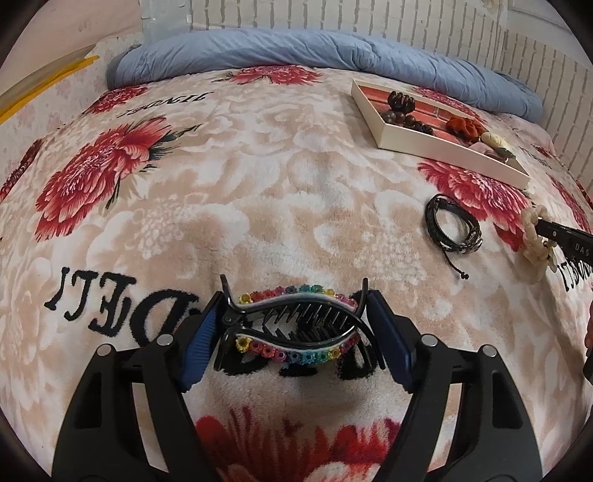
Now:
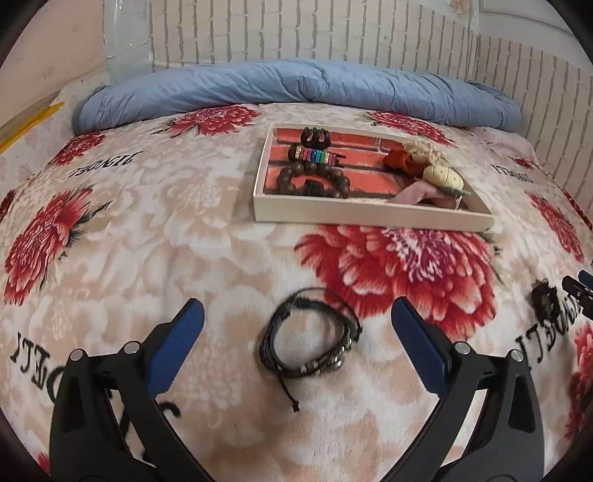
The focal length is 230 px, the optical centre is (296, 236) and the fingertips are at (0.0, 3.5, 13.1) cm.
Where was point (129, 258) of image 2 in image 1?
[261, 162]
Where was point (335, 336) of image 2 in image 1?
[466, 229]
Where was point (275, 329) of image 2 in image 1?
[435, 217]
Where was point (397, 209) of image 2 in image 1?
[476, 155]
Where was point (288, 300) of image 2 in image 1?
[433, 200]
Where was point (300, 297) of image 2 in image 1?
[441, 198]
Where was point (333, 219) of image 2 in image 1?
[433, 155]
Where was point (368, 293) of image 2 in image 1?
[472, 207]
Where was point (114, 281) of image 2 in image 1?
[245, 183]
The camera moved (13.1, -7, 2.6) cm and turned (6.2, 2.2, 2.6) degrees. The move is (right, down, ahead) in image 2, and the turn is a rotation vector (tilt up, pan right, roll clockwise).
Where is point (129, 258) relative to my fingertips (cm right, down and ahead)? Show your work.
Match in image 1: (261, 162)
Lens distortion: too large to triangulate
Estimated depth ~ 19.6 cm
Right of the camera ~ -17.7 cm
Down from the camera ~ 2.4 cm
From the fingertips = (right, down, depth) - fingertips = (-17.7, 2.4, 19.6) - (0.0, 3.5, 13.1) = (-17.7, -1.1, 6.5) cm
Would the fingertips close on that exact spot? no
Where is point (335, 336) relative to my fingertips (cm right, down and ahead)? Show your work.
Match in image 1: (466, 229)
Lens distortion: too large to triangulate
Estimated depth ~ 16.1 cm
Right of the camera ~ 3.0 cm
Down from the camera ~ 7.6 cm
From the fingertips = (right, down, depth) - fingertips = (3.0, 7.6, 16.1) - (0.0, 3.5, 13.1) = (3.0, 4.1, 3.0) cm
Would the fingertips close on that exact spot? no
